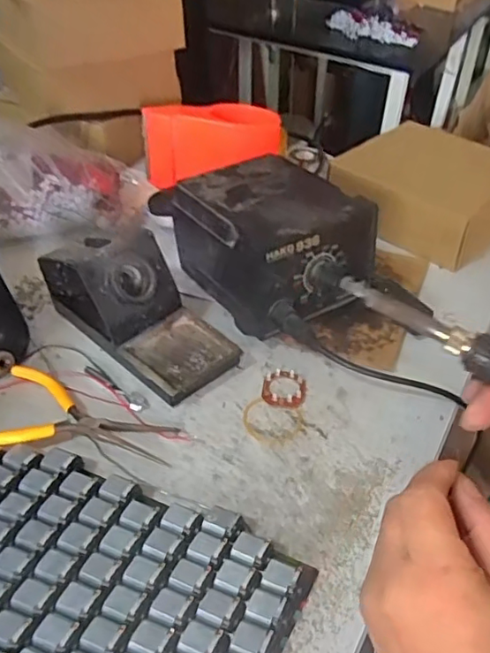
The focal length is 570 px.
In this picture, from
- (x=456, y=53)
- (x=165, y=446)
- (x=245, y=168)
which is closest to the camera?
(x=165, y=446)

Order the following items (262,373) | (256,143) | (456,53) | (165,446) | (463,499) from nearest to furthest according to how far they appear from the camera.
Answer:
(463,499) < (165,446) < (262,373) < (256,143) < (456,53)

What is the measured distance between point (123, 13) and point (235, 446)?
1.537 ft

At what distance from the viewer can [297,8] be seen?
1512 mm

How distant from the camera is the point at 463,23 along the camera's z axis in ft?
4.700

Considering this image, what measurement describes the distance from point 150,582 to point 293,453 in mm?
135

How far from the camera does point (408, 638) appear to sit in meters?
0.209

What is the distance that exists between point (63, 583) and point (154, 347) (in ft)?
0.656

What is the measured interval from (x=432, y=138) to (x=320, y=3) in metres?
1.033

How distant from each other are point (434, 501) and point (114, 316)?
0.296 metres

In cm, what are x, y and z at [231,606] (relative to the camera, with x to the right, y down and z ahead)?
(-0.7, 15.2, 28.1)

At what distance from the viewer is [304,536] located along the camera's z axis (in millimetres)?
330

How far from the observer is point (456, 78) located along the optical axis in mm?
1662

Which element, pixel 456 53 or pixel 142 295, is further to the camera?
pixel 456 53

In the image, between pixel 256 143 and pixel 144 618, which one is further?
pixel 256 143

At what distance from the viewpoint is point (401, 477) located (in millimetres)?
362

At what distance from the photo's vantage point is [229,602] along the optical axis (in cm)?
28.3

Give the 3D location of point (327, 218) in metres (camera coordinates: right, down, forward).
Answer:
(0.064, -0.073, 0.444)

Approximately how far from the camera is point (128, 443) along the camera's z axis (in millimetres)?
389

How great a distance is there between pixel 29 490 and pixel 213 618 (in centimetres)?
14.4

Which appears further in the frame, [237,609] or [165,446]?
[165,446]

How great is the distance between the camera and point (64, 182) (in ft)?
1.830

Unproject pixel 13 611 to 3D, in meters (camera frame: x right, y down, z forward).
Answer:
(-0.123, 0.153, 0.284)
